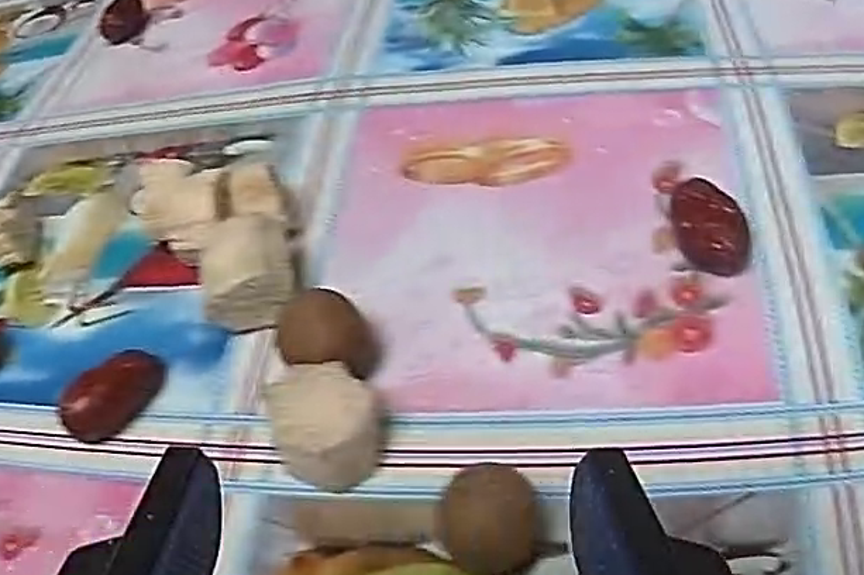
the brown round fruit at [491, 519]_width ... 2.3 cm
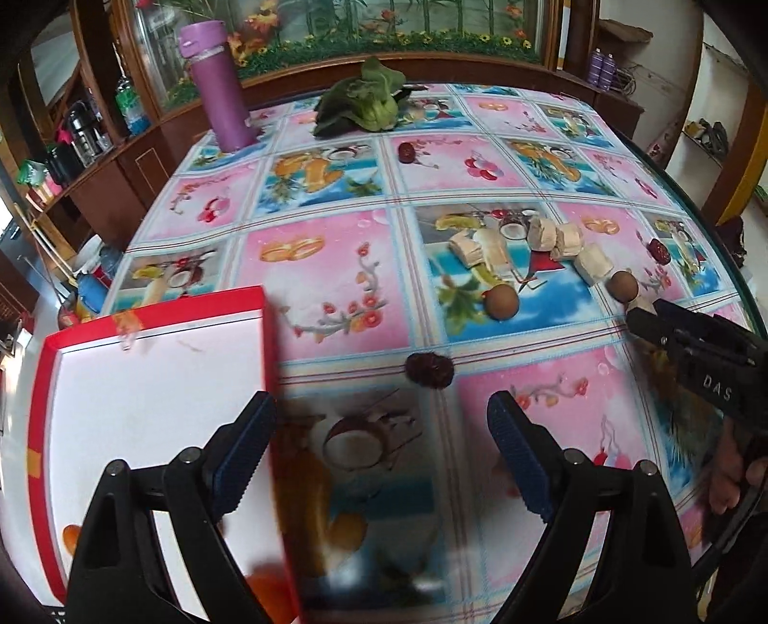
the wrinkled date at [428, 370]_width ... 2.7 cm
